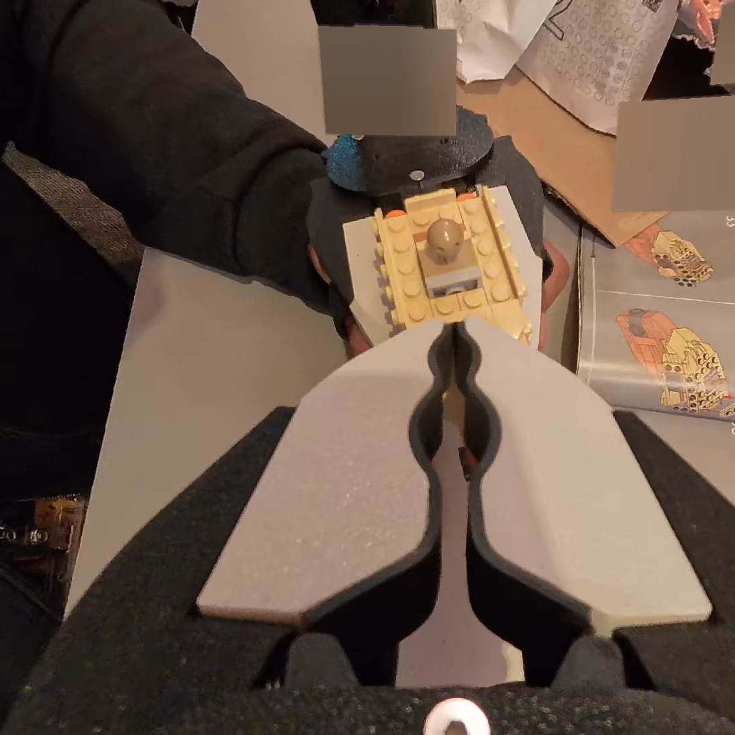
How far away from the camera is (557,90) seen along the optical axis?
1.196 feet

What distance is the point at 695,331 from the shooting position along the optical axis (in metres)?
0.265

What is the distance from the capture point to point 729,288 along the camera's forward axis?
11.20 inches

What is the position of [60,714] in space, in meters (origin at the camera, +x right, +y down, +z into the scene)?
(-0.029, 0.035, 0.060)

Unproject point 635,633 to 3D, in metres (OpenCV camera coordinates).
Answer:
(0.032, 0.031, 0.058)

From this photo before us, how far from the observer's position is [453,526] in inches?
11.18

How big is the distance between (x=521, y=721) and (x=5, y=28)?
0.394 metres

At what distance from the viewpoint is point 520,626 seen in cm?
6.9

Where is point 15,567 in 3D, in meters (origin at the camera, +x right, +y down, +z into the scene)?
(-0.170, 0.100, 0.308)

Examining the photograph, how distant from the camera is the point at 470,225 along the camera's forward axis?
0.161 meters

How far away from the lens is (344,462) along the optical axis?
0.086 m

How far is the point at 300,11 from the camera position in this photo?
0.441 m

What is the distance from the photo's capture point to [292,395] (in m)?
0.325
